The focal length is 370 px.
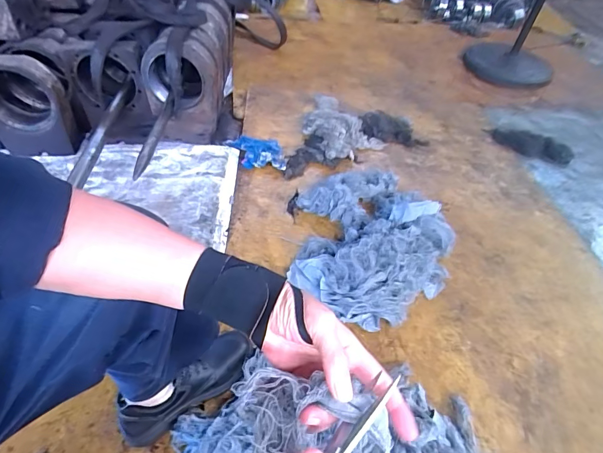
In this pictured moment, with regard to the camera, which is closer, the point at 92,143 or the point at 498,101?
the point at 92,143

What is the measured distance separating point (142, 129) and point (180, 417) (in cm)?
95.6

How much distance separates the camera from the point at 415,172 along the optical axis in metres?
1.213

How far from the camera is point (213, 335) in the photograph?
2.113ft

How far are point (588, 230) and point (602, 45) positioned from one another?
1773 mm

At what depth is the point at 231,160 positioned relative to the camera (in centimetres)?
119.5

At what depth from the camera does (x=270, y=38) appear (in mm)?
1893

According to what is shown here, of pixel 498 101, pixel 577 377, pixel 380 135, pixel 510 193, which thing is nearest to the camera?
pixel 577 377

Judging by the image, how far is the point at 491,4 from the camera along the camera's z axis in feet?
7.648

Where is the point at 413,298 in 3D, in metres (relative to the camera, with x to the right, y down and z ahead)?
(0.267, 0.170, 0.884)

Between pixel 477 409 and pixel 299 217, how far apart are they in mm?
623

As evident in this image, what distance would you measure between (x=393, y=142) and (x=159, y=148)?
802 mm

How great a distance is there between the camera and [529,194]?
1.168 m

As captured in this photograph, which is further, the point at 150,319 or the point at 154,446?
the point at 154,446

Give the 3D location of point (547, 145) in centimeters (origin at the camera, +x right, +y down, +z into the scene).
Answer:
(86.9, -28.6, 131.7)

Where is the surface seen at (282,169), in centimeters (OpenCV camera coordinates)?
(-6.0, -18.2, 119.1)

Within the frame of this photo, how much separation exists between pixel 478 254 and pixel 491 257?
35 millimetres

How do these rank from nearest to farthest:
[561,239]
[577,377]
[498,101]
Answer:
[577,377] → [561,239] → [498,101]

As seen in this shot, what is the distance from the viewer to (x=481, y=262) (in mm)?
988

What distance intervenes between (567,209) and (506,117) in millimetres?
515

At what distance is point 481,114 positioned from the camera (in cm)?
147.1

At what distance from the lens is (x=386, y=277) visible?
859 mm
